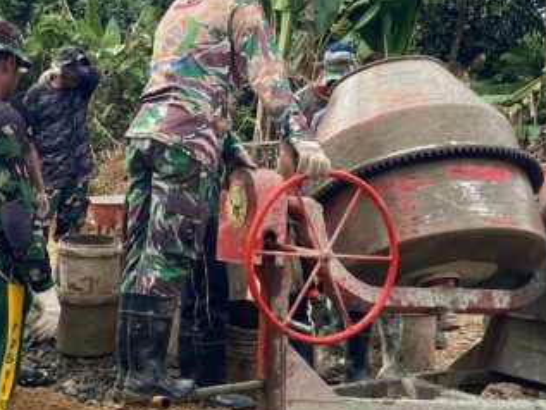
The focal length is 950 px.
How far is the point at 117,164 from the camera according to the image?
478 inches

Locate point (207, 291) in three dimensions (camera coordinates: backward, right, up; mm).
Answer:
(-4983, -352, -449)

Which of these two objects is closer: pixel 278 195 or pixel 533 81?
pixel 278 195

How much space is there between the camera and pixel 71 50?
5.32 metres

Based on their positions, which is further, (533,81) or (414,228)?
(533,81)

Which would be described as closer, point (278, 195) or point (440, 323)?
point (278, 195)

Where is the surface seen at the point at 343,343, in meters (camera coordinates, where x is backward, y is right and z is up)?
(-5.55, 0.37, -0.78)

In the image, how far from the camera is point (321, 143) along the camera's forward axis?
414 centimetres

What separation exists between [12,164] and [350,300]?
4.60 feet

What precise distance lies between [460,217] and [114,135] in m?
9.46

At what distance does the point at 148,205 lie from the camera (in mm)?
4321

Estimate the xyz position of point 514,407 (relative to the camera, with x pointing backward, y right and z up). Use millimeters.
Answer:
(-3771, 872, -746)

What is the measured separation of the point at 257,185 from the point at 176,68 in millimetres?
843

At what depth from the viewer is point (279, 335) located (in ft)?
11.8

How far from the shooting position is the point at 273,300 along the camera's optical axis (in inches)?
143

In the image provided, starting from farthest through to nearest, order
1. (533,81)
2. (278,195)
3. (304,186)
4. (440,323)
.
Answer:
(533,81), (440,323), (304,186), (278,195)

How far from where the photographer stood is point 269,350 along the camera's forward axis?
3.65 meters

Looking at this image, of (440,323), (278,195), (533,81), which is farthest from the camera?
(533,81)

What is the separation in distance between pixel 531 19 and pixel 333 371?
26.6ft

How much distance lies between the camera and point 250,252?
11.2ft

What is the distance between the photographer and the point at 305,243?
3715 mm

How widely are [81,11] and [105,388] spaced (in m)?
16.0

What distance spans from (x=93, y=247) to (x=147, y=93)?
50.8 inches
